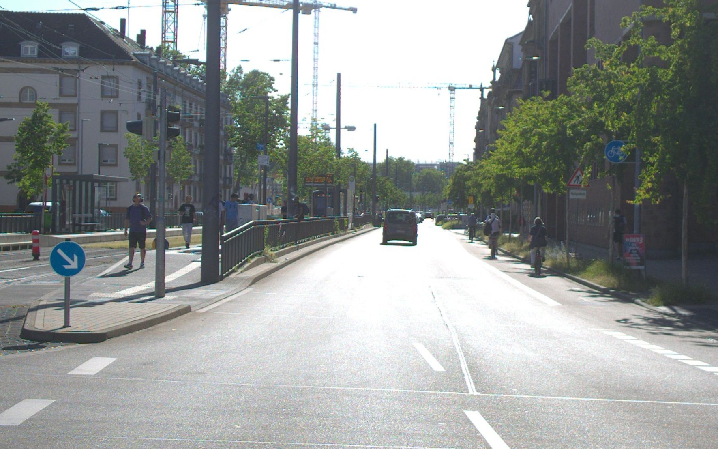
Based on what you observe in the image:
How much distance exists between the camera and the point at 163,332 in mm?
17801

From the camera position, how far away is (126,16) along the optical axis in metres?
29.1

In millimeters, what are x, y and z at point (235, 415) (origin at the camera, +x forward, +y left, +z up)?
(11184, 993, -1530)

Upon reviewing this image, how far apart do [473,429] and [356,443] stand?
3.97 feet

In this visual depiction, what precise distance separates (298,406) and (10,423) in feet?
8.67

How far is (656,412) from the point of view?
12337 millimetres

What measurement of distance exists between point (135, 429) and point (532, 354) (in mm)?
8104

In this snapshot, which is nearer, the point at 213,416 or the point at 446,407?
the point at 213,416

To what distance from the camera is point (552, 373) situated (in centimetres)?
1536

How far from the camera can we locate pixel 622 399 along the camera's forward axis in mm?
13063

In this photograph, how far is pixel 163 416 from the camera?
36.5 feet

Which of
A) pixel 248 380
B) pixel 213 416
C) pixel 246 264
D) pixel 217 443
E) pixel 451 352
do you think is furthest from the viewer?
pixel 246 264

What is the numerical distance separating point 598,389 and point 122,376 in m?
4.73

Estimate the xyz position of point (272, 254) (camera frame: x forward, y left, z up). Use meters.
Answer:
(37.84, 2.36, -0.82)

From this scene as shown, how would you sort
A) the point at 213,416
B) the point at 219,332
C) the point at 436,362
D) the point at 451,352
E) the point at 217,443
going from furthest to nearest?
the point at 219,332 > the point at 451,352 > the point at 436,362 > the point at 213,416 > the point at 217,443

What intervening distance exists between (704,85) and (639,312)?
4631 mm

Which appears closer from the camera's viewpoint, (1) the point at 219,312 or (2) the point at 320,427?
(2) the point at 320,427

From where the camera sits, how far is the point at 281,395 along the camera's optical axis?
12660mm

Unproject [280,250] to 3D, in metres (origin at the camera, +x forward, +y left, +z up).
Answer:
(39.98, 2.25, -0.75)

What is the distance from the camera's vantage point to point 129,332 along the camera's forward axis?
1708 cm

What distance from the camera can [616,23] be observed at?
60009 mm

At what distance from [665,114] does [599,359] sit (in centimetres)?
1415

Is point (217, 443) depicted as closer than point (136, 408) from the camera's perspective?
Yes
